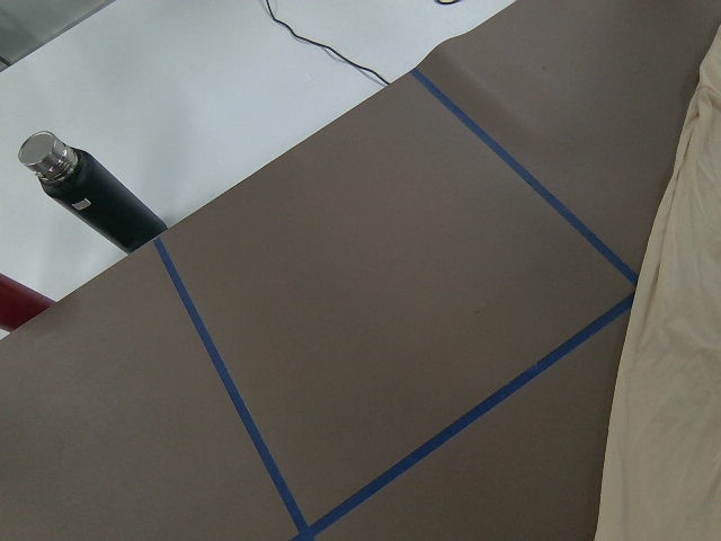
- From the camera, how far is the surface at <46, 390>? (in centimeters)
- ~60.7 centimetres
- Find the depth of the surface at <619, 498>. (in centimeters)
- ~44.1 centimetres
- Check: the surface at <642, 112> nearer than 30 centimetres to camera? Yes or no?
- no
- Which would the camera see as farther away: the surface at <678, 166> or the surface at <69, 67>?
- the surface at <69, 67>
- I want to know how far the surface at <88, 292> is from the camera. (in centimeters)
- ~65.4 centimetres
